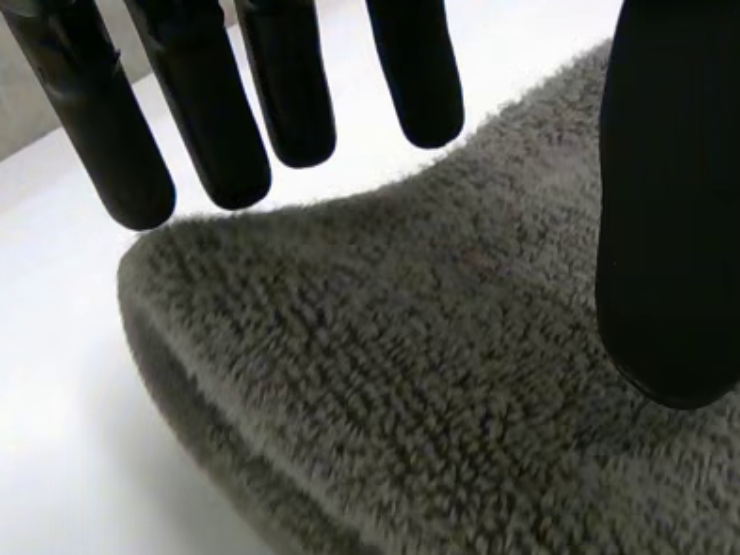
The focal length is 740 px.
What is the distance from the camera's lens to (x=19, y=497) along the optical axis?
0.290 m

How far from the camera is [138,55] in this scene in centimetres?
60.0

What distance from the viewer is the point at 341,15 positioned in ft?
1.847

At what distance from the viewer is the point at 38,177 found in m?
0.503

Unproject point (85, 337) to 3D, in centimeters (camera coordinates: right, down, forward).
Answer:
(-13.5, 2.9, 35.3)

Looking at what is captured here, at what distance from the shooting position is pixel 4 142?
559mm

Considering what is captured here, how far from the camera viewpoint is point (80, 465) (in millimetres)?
295

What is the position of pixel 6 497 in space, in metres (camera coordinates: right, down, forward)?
(-0.143, 0.087, 0.292)

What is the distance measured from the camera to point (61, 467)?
296mm

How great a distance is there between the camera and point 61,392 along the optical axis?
12.94 inches

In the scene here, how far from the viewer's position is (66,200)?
0.467m
